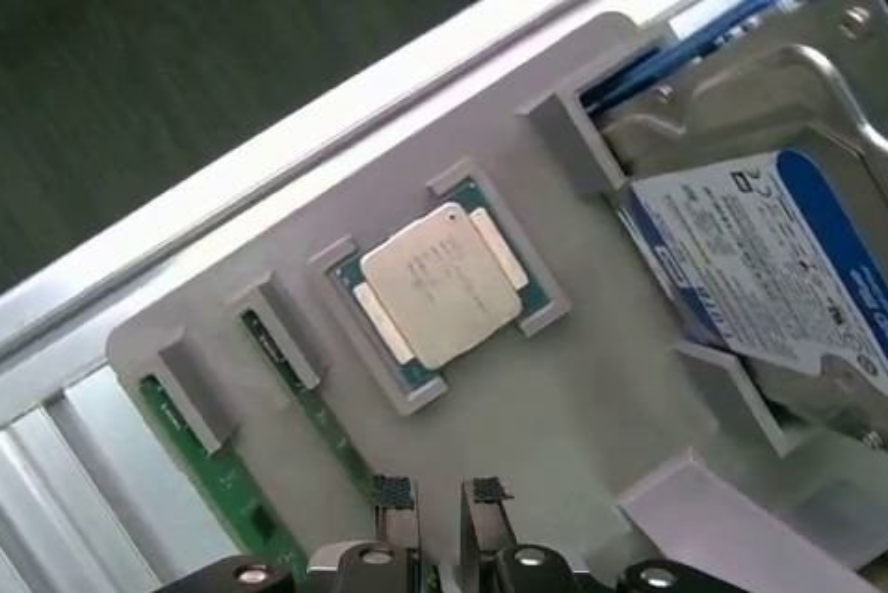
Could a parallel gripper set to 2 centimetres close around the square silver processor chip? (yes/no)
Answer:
No.
